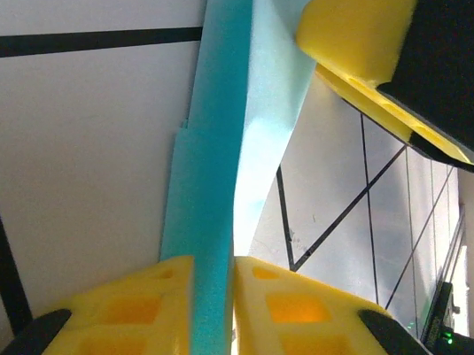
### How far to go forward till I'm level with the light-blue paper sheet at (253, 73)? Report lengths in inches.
approx. 1.8 in

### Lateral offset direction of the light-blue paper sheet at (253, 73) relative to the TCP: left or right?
right

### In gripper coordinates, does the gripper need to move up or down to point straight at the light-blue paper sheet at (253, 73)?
up

